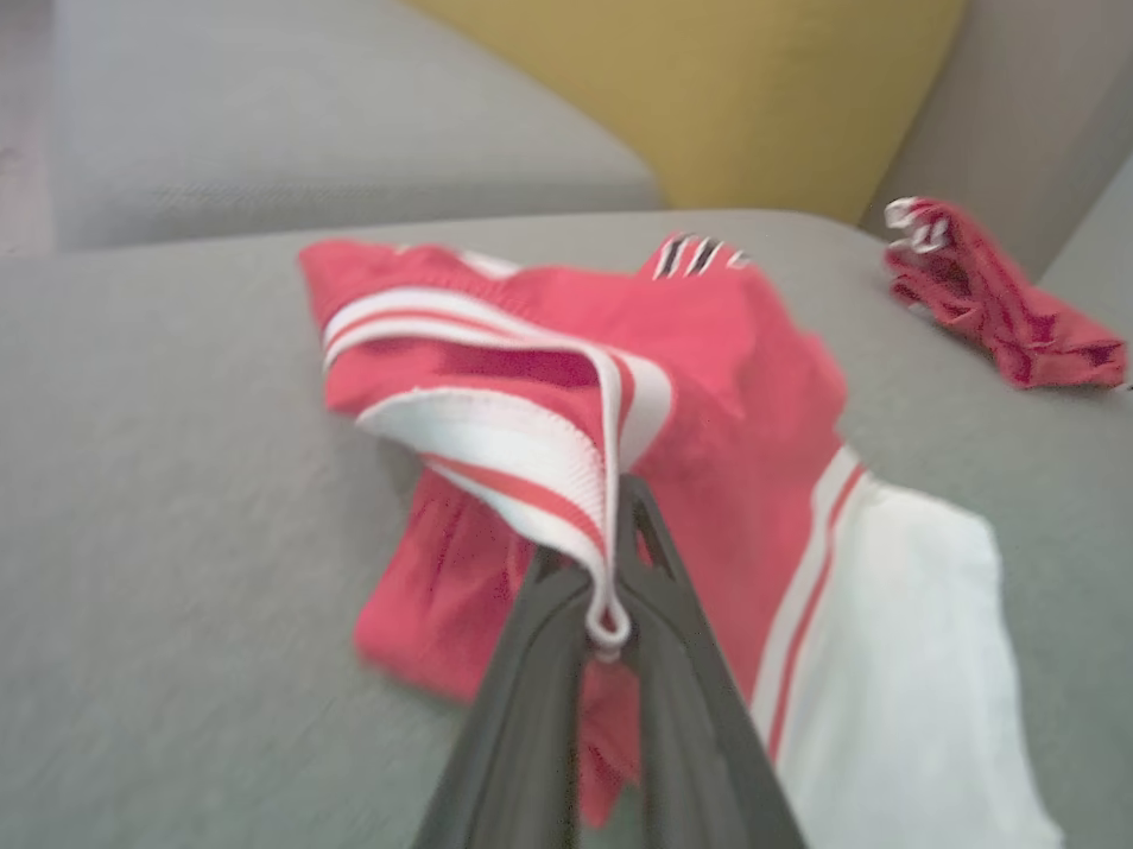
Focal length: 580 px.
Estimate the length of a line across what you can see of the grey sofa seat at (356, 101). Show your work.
True size ≈ 53.7 cm
Edge pixels: (51, 123), (542, 88)
Size in pixels = √((542 − 51)² + (123 − 88)²) = 492 px
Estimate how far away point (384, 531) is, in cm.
17.2
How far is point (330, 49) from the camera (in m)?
0.637
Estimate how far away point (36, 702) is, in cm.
12.1
